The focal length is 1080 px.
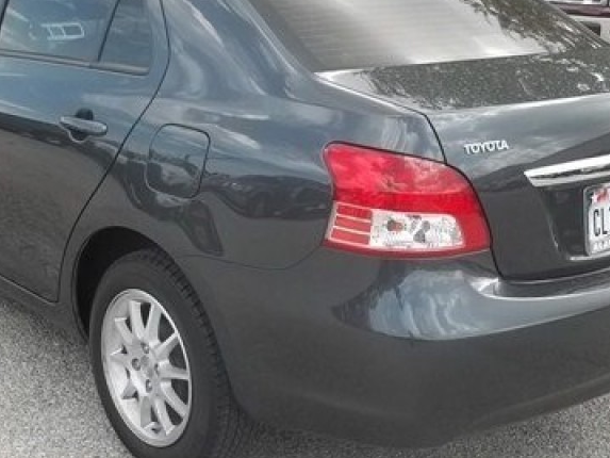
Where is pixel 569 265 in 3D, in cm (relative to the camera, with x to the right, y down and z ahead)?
(71, 10, 298)

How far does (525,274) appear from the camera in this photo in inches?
114

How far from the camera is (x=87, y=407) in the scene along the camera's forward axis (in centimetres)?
375

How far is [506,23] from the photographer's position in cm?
371

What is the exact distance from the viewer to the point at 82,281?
358 centimetres

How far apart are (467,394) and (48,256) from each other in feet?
5.06

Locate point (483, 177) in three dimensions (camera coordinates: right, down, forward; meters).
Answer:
(0.45, -0.13, 2.78)

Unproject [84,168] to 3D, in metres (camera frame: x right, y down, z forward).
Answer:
(-0.69, -0.19, 3.33)

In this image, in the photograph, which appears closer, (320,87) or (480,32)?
(320,87)

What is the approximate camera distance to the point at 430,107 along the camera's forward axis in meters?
2.84

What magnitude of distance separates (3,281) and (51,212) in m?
0.53

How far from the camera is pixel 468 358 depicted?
108 inches

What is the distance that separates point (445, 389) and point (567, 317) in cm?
40

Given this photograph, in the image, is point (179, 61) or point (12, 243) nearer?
point (179, 61)

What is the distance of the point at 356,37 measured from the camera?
3289mm

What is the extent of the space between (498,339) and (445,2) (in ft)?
4.57

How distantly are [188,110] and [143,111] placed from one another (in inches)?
7.1

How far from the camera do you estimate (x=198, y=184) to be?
2974 millimetres

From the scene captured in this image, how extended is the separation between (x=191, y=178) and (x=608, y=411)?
180 centimetres

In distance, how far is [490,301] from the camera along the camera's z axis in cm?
279

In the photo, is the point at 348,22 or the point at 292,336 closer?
the point at 292,336
